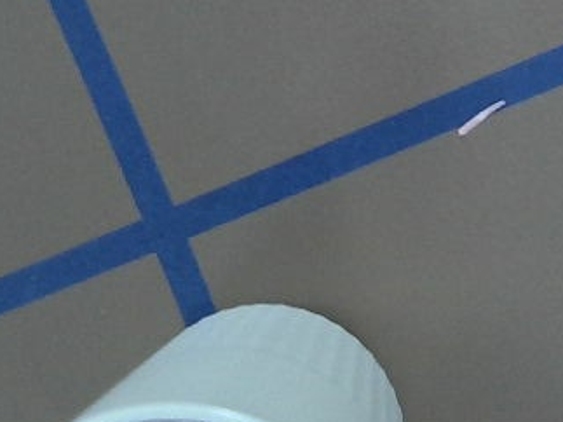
camera proximity the spot at <166, 387> vs the spot at <68, 347>: spot at <166, 387>
direct distance the spot at <21, 4>–the spot at <126, 108> (meters): 0.043
3D dist the spot at <126, 229> to the spot at <159, 4> (meters): 0.064
the spot at <21, 4> depth (meters): 0.230
the spot at <70, 358> depth (from camera) (meters): 0.239
the spot at <126, 108> camera depth (meters): 0.229
